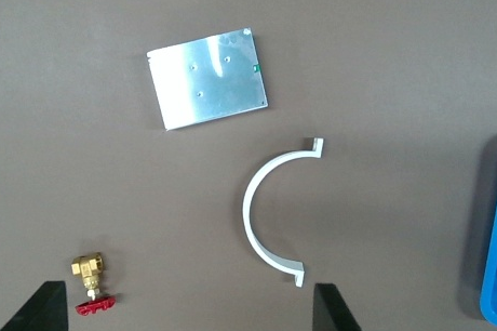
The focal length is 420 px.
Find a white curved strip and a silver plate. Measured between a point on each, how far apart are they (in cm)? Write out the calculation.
White curved strip: pixel (289, 266), depth ≈ 55.6 cm
Silver plate: pixel (206, 78), depth ≈ 51.4 cm
Difference across the image ≈ 26.6 cm
Depth difference = 55.6 - 51.4 = 4.2 cm
Total distance = sqrt(difference across the image^2 + depth difference^2) = sqrt(26.6^2 + 4.2^2) = 26.9 cm
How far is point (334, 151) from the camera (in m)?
0.563
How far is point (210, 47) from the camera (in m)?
0.509
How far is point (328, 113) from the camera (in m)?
0.558
